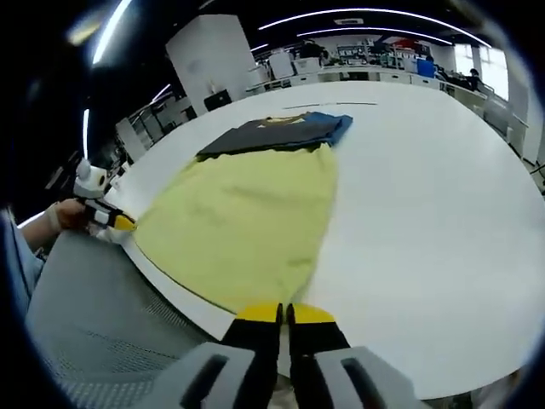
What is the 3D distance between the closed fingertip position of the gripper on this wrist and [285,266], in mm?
24

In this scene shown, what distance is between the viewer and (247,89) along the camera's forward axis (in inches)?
86.44

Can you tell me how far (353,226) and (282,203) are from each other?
7.9 cm

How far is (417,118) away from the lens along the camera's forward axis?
271mm

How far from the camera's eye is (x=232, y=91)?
7.351ft

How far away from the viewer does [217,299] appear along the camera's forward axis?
5.44 inches

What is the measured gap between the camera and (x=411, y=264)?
110mm

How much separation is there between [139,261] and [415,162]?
0.424 meters

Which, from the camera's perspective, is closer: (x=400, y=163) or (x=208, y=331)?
(x=208, y=331)

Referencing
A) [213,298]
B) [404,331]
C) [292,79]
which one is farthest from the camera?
[292,79]

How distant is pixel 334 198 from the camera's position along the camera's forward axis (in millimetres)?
180

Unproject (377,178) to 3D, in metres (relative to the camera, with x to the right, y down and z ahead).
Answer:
(0.110, -0.046, 0.182)

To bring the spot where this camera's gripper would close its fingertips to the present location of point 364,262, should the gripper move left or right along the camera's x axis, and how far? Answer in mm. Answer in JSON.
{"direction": "right", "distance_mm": 53}

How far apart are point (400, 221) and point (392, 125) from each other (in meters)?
0.245

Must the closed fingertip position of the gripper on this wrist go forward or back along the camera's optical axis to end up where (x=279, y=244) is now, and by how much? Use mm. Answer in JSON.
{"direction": "forward", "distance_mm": 31}

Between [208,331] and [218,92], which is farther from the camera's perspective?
[218,92]

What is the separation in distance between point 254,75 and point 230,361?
9.575 feet

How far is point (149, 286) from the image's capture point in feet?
0.555

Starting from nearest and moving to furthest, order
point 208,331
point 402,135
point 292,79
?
point 208,331 → point 402,135 → point 292,79

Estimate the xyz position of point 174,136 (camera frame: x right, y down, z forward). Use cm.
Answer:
(-74.2, -56.3, 98.1)

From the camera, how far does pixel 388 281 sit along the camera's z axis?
109mm

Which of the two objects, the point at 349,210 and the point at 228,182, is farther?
the point at 228,182

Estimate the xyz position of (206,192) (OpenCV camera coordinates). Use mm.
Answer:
(-119, -42, 264)

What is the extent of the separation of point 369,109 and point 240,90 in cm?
278.9

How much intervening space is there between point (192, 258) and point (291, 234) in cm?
11.4

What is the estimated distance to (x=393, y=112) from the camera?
308 mm

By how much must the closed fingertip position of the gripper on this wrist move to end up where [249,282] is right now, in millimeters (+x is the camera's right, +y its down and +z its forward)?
(-38, -2, 13)
